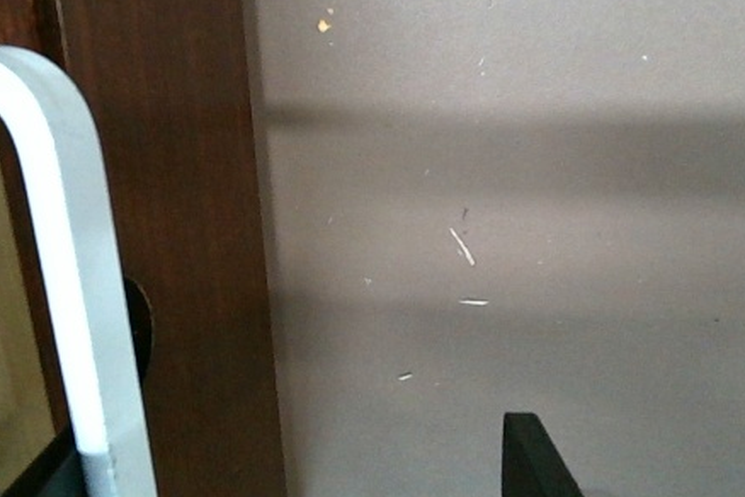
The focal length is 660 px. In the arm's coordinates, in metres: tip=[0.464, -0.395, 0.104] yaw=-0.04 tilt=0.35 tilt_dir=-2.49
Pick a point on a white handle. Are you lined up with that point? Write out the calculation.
White handle: pixel (38, 102)
Where the gripper would land: (402, 251)
Gap right in the picture ≈ -0.034 m
Gap up in the picture ≈ 0.088 m
Picture right, in the arm's axes = (cos(yaw), sin(yaw)) = (cos(-0.04), sin(-0.04)) = (0.999, -0.040)
Picture up, in the arm's axes = (-sin(yaw), cos(yaw)) = (0.040, 0.999)
Move = gap right × picture right + gap up × picture up = -0.034 × (0.999, -0.040) + 0.088 × (0.040, 0.999) = (-0.030, 0.089) m
Goal = tip + move = (0.464, -0.395) + (-0.030, 0.089) = (0.434, -0.306) m
Length of the move = √((-0.030)² + 0.089²) = 0.094 m
Lined up (within 0.02 m)? 0.094 ≥ 0.02, so no
